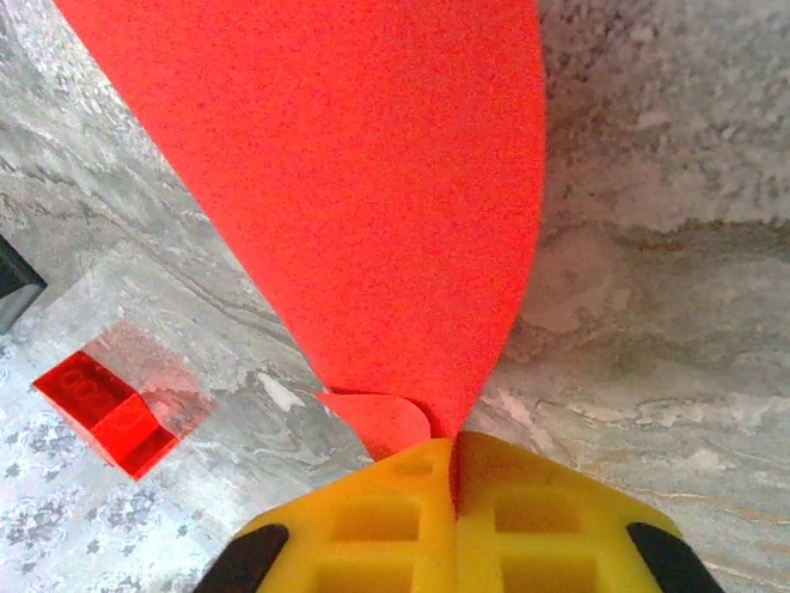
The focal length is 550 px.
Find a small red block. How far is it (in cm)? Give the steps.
Position in the image: (99, 403)
Edges: (60, 364), (156, 461)
Span in pixels = √((156 − 60)² + (461 − 364)²) = 136 px
True span ≈ 8.9 cm
Depth = focal length × true span / span in pixels = 550 × 8.9 / 136 = 36.0 cm
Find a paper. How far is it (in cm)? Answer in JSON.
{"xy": [332, 76], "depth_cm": 7.6}
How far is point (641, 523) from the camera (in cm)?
6.3
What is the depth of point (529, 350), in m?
0.097
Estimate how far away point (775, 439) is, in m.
0.078
